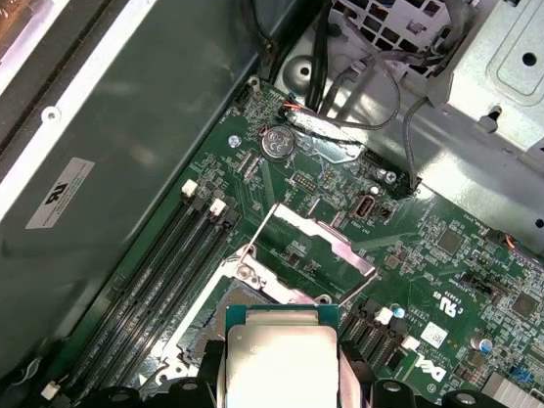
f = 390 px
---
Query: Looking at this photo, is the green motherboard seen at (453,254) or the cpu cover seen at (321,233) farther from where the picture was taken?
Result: the green motherboard
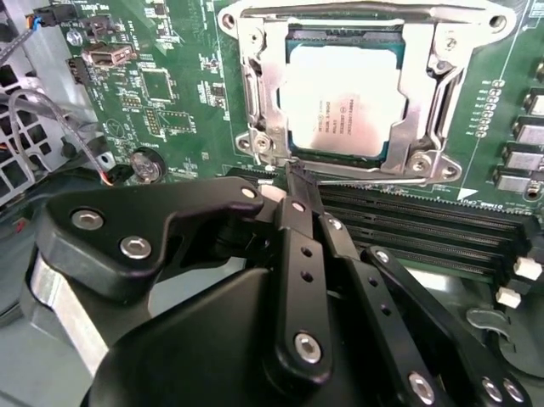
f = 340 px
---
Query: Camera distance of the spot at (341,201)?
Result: 167 millimeters
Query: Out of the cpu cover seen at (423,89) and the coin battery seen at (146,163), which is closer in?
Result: the cpu cover
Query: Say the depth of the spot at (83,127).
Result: 227 millimeters
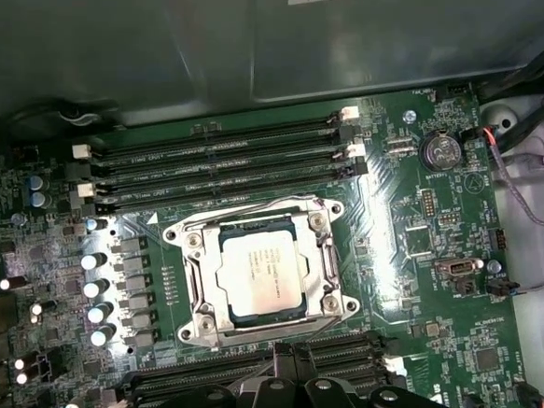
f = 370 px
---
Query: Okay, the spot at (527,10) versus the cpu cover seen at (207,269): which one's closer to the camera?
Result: the spot at (527,10)
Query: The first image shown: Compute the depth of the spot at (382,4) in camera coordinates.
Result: 220 millimeters
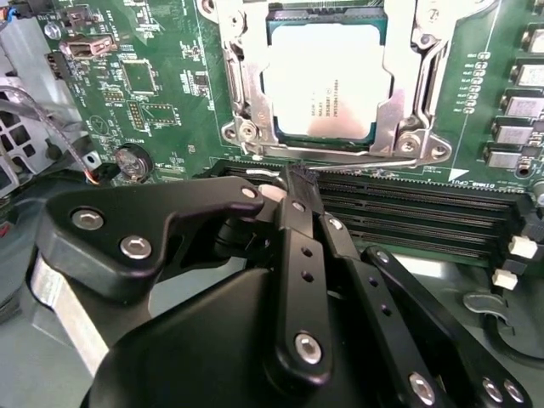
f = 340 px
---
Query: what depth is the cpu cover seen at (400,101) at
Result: 125 millimeters
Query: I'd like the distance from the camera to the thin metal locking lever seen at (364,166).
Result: 149 millimeters
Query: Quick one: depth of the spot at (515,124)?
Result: 117 millimeters
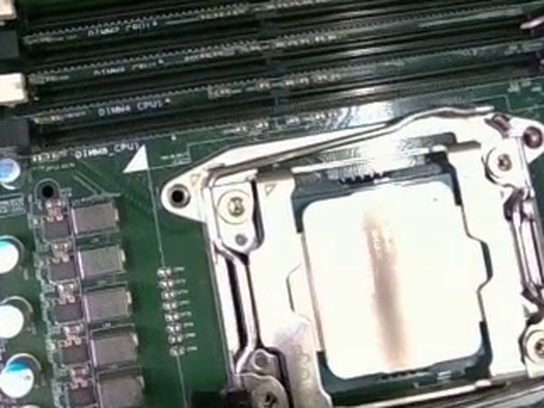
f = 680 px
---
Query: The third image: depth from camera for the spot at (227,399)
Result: 100 millimeters
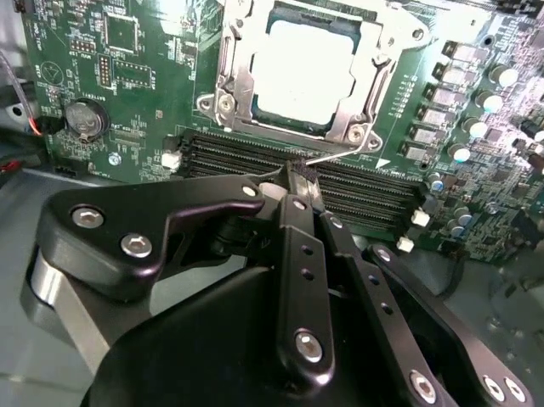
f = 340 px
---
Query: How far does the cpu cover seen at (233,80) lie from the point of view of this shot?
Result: 170 millimeters
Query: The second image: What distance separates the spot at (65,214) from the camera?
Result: 73 millimeters
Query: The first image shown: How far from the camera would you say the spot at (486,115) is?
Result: 166 millimeters
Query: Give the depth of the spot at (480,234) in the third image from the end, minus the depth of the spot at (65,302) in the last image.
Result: 78 millimeters
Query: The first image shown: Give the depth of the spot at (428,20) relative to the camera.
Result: 208 millimeters
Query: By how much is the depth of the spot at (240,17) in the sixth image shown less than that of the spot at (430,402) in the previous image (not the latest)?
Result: 25 millimeters
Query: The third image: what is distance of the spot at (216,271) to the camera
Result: 201 millimeters
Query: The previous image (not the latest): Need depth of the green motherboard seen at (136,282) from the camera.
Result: 166 millimeters
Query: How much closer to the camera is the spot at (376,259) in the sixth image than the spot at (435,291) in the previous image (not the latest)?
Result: 56 millimeters
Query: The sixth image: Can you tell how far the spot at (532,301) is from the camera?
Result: 167 millimeters
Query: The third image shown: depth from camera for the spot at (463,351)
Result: 215 millimeters
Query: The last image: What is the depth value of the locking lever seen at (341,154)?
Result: 177 millimeters
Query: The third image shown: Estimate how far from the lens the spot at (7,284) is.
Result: 188 millimeters
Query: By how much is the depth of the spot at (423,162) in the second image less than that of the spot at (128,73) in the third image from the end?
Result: 28 millimeters
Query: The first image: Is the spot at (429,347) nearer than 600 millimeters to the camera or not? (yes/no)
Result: yes
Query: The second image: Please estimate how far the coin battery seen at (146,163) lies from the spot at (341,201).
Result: 114 millimeters
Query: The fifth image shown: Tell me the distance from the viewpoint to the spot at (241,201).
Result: 165 millimeters
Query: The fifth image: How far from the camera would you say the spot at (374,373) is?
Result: 170 millimeters
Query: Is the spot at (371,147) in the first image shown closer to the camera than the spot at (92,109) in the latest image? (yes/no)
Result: no
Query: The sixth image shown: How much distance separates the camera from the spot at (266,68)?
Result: 161 millimeters
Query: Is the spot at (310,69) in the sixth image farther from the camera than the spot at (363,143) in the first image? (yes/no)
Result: no
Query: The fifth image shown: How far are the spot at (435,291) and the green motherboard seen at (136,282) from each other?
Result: 73 millimeters
